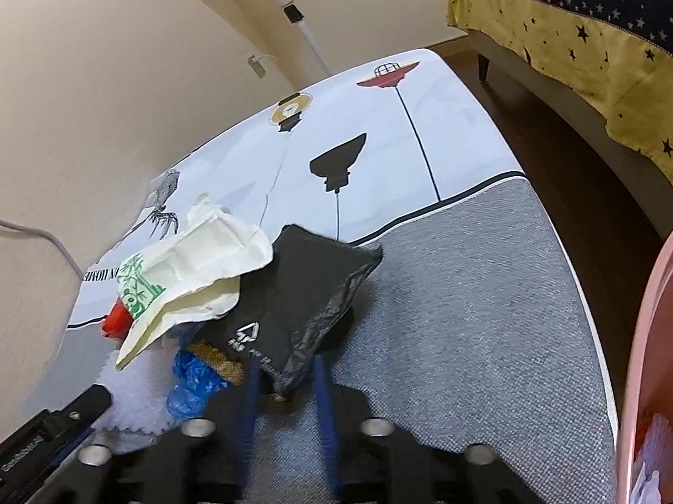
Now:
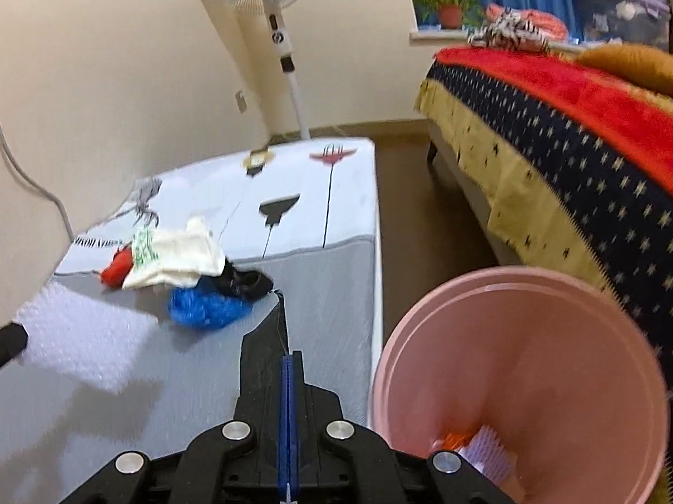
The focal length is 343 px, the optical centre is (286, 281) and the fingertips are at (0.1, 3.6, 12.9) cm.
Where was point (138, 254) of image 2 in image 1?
[128, 298]
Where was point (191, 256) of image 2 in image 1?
[209, 259]
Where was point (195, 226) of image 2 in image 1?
[201, 212]
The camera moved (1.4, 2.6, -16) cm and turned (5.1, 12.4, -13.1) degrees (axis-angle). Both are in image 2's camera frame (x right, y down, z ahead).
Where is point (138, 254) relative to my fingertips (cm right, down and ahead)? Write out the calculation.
Match in image 1: (128, 298)
Lens distortion: small
With the camera's turn undone = (128, 298) rotated by (-5.1, -12.4, 13.1) degrees = (23, 282)
Disparity in x = 23 − 138 = -115 px
Pixels from centre = 23 − 286 = -263 px
Depth = (focal length × move right − pixels from centre × move ahead) / disparity = (343 × 1.4 − (-263) × (-16)) / (-115) = (480.2 − 4208) / (-115) = -3727.8 / (-115) = 32.4 cm
Right of the camera ≈ -15.0 cm
Down from the camera ≈ -2.8 cm
Offset = (right, down, depth) − fingertips = (-15.0, -2.8, 32.4) − (0.1, 3.6, 12.9) = (-15.1, -6.4, 19.5) cm
Is that point where the fingertips would close? no
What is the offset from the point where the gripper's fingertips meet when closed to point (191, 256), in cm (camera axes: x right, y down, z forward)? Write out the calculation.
Match in image 1: (209, 259)
Lens distortion: small
With the camera's turn undone = (209, 259) rotated by (-5.1, -12.4, 13.1) degrees = (131, 262)
Disparity in x = 131 − 191 = -60 px
Pixels from centre = 131 − 286 = -155 px
Depth = (focal length × move right − pixels from centre × move ahead) / disparity = (343 × 1.4 − (-155) × (-16)) / (-60) = (480.2 − 2480) / (-60) = -1999.8 / (-60) = 33.3 cm
Right of the camera ≈ -9.5 cm
Down from the camera ≈ -2.6 cm
Offset = (right, down, depth) − fingertips = (-9.5, -2.6, 33.3) − (0.1, 3.6, 12.9) = (-9.6, -6.2, 20.4) cm
Is that point where the fingertips would close? no
